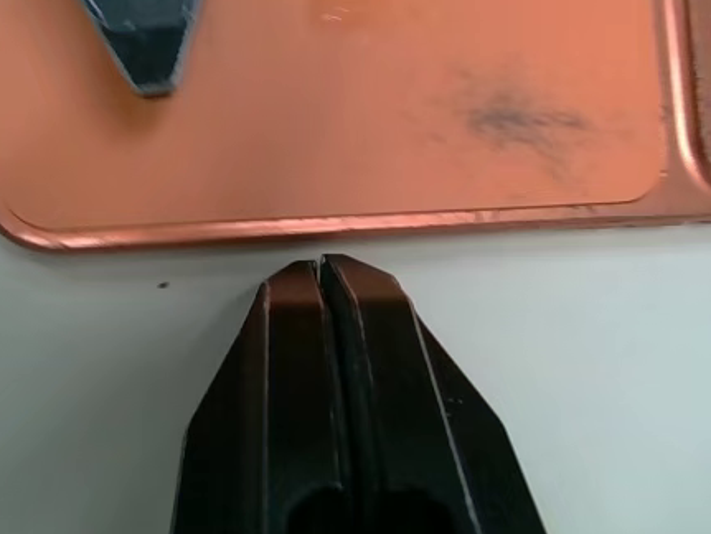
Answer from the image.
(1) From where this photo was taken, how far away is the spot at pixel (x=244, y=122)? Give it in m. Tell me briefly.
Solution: Approximately 0.092 meters.
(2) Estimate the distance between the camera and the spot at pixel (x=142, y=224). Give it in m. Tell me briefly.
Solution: Estimated at 0.091 meters.
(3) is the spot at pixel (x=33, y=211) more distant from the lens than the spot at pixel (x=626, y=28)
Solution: No.
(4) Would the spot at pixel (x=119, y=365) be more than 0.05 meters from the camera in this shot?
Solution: Yes.
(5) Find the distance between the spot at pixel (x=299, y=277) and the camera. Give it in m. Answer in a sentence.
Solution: It's about 0.082 meters away.
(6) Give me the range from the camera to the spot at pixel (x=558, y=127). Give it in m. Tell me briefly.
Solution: Depth: 0.112 meters.
